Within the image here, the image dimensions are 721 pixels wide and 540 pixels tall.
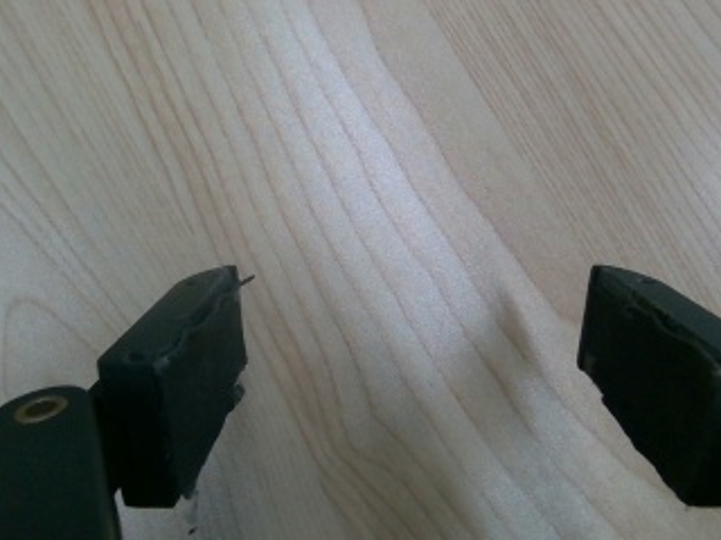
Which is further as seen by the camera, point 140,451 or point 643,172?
point 643,172

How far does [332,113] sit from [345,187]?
0.070 feet

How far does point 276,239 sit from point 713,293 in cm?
12.0

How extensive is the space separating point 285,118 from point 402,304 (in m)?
0.059

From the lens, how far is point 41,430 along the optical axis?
61mm

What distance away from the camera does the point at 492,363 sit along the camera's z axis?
4.93 inches

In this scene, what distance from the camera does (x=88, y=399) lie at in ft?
0.222

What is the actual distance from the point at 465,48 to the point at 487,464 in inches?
4.48

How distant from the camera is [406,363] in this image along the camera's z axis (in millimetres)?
124

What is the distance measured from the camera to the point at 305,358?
0.402ft

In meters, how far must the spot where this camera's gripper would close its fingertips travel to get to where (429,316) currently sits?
0.016

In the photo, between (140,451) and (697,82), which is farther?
(697,82)

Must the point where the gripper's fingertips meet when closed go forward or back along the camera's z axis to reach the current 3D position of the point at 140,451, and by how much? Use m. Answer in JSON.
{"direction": "back", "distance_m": 0.044}

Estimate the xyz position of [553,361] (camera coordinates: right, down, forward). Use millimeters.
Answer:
(50, 24, 126)

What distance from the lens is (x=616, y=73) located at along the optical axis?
141mm

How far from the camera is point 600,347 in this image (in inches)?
3.50

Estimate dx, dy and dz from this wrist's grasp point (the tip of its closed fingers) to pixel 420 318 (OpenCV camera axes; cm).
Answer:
(0.4, 0.6, 1.4)

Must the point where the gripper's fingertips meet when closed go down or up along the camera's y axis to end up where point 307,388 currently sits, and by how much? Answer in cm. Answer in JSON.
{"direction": "down", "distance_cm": 2.3}

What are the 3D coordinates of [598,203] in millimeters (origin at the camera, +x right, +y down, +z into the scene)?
(66, -19, 134)

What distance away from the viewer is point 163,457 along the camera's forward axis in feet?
0.224

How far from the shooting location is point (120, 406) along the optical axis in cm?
6.6

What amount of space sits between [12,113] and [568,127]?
0.489 feet

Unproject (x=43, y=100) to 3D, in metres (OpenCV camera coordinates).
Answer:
(-0.082, -0.044, 0.128)

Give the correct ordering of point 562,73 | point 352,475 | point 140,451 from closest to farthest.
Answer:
1. point 140,451
2. point 352,475
3. point 562,73

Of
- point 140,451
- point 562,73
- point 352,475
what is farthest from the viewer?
point 562,73

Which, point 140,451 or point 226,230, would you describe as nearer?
point 140,451
